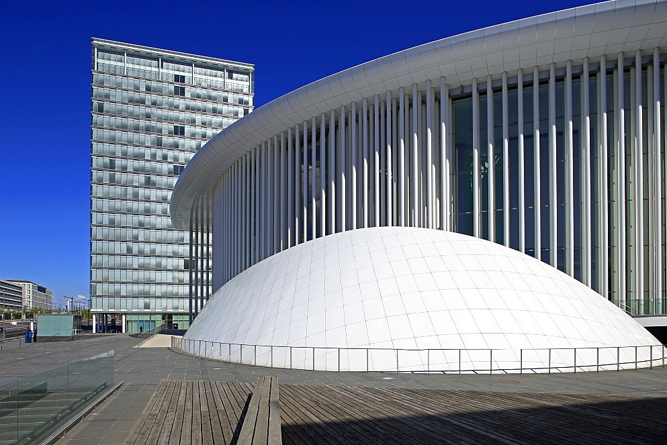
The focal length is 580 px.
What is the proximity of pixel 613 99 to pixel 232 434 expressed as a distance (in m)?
26.9

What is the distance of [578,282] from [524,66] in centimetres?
1201

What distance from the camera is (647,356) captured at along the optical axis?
20.1 metres

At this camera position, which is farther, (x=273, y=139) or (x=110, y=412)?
(x=273, y=139)

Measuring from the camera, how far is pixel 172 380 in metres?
14.1

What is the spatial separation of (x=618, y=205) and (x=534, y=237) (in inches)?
162

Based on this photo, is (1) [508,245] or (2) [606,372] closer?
(2) [606,372]

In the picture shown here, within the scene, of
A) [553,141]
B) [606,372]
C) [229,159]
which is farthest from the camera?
[229,159]

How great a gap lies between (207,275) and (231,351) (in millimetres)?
48585

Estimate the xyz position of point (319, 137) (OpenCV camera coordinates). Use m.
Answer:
(-0.94, -5.65, 38.72)

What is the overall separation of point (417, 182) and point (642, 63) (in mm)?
12189

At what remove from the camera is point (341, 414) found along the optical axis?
991 cm

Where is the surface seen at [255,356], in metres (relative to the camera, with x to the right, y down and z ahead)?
(-2.79, 4.78, 20.93)

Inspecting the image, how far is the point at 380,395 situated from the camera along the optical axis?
1214cm

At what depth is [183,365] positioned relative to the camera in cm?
2127

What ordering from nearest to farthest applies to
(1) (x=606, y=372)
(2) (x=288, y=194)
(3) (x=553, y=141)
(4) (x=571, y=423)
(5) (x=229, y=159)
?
(4) (x=571, y=423) < (1) (x=606, y=372) < (3) (x=553, y=141) < (2) (x=288, y=194) < (5) (x=229, y=159)

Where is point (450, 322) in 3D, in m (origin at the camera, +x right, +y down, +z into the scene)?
(3.83, 3.28, 19.17)

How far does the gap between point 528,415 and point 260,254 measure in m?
33.4

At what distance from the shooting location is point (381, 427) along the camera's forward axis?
29.0ft

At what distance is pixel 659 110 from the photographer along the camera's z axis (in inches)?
1073

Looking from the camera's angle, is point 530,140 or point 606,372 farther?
point 530,140

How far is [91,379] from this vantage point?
38.8 feet

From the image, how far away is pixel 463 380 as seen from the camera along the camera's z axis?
15563mm
